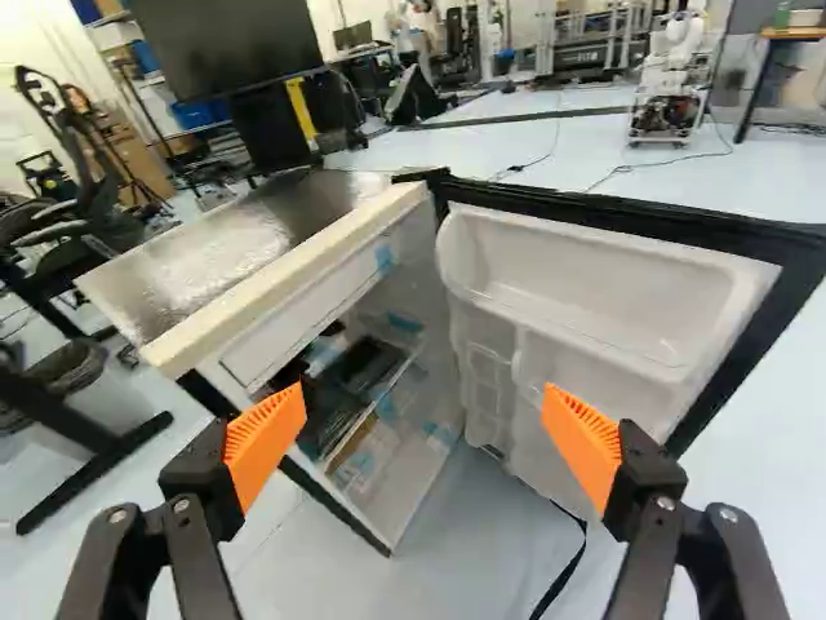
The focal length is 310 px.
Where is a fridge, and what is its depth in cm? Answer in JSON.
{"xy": [478, 293], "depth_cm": 51.4}
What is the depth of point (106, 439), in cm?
110.2
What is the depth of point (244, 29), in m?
2.982
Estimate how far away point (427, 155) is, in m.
3.476
